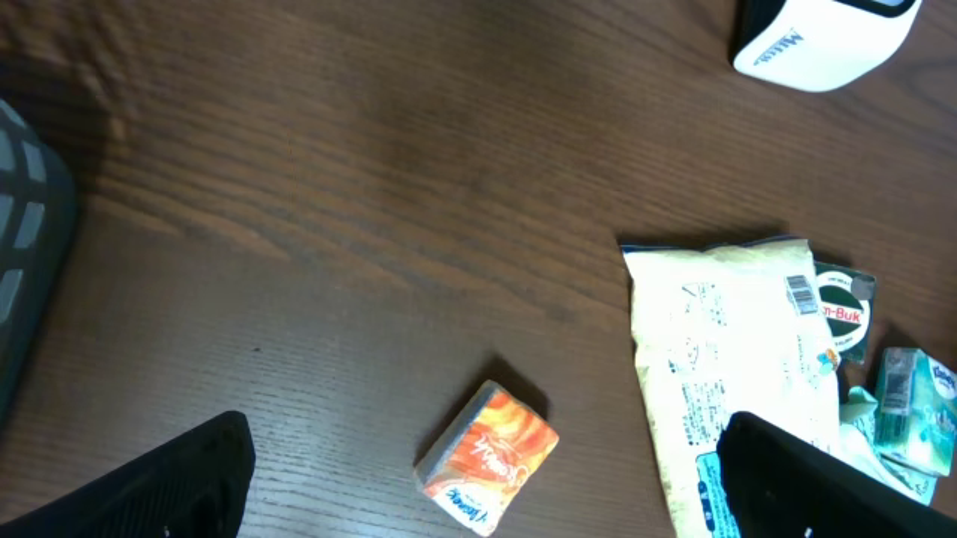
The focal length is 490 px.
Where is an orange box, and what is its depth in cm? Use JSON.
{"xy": [486, 458], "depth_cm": 27.5}
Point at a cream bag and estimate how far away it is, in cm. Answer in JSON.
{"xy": [731, 344], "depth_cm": 29.6}
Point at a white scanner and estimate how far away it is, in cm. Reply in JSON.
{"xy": [821, 36], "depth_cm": 29.5}
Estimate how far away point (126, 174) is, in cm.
26.7
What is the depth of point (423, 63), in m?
0.299
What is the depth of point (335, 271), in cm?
28.9
